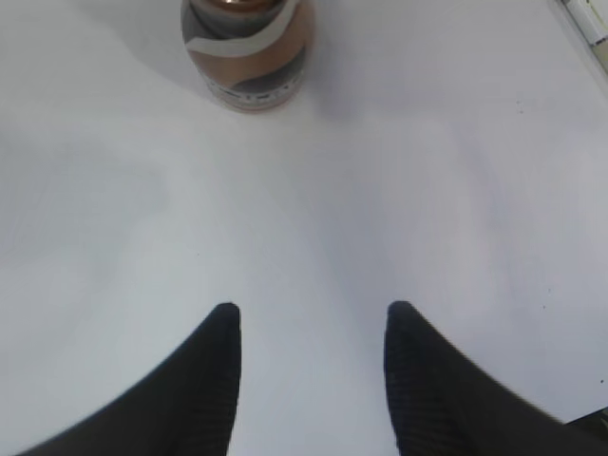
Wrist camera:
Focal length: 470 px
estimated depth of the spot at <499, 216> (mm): 294
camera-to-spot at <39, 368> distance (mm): 279
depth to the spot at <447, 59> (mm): 288
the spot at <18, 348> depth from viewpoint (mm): 277
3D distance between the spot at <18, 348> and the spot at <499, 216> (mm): 301
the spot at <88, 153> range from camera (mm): 276
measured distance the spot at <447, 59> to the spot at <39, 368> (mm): 307
